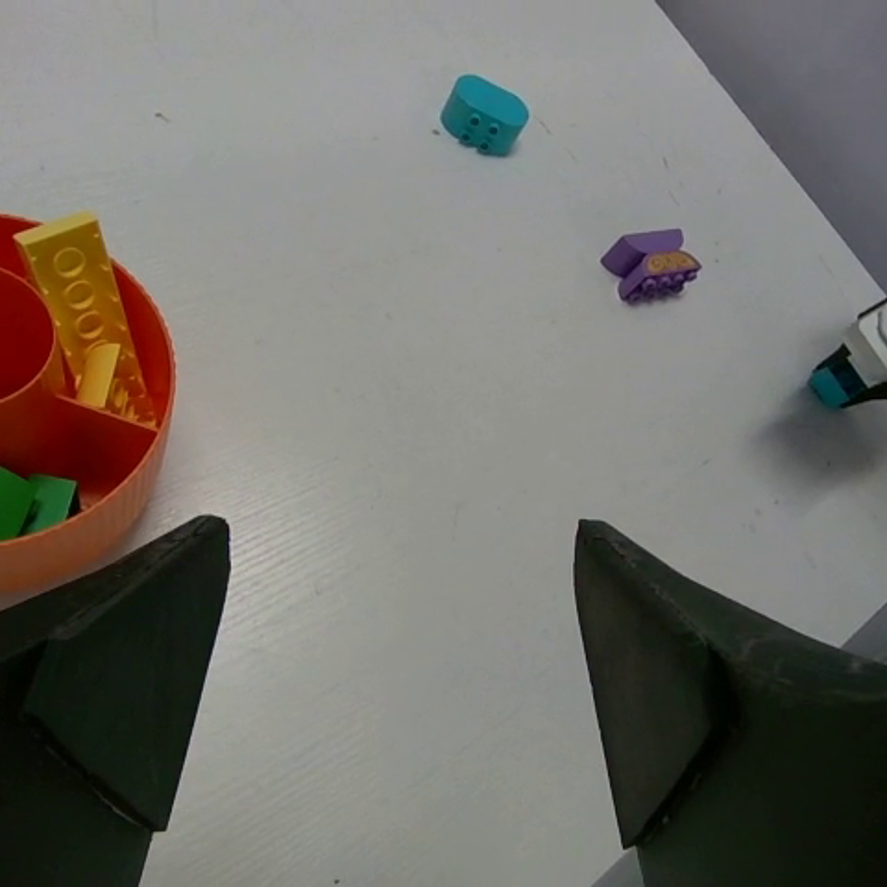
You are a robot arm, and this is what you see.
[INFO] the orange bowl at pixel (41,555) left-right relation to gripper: left
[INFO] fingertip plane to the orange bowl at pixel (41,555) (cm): 6.4
